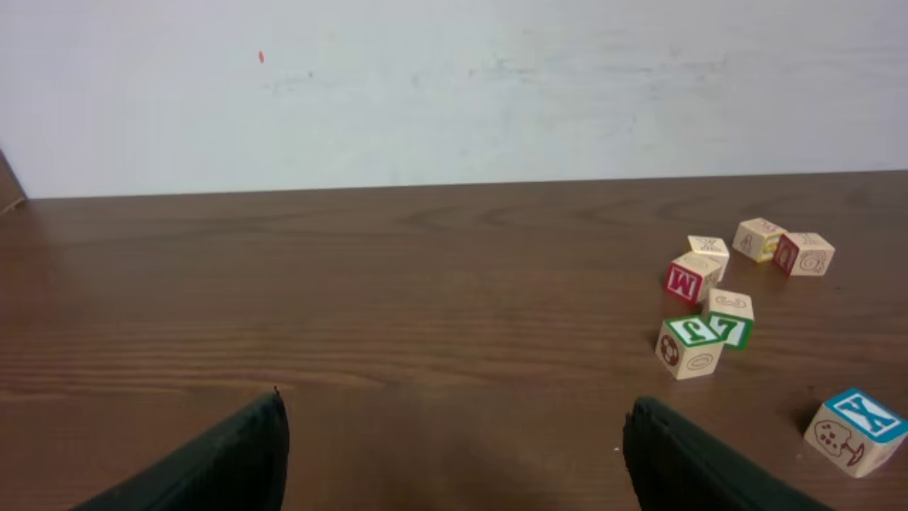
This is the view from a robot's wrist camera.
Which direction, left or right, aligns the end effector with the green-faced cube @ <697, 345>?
Right.
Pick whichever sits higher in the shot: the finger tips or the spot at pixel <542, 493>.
In the shot, the finger tips appear higher than the spot at pixel <542, 493>.
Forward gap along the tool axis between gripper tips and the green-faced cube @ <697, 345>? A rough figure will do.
Estimated 18 cm.
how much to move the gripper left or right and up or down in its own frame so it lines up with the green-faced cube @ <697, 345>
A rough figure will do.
It's 16 cm to the right and 11 cm down.
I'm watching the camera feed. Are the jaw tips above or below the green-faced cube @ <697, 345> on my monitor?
In the image, the jaw tips are below the green-faced cube @ <697, 345>.
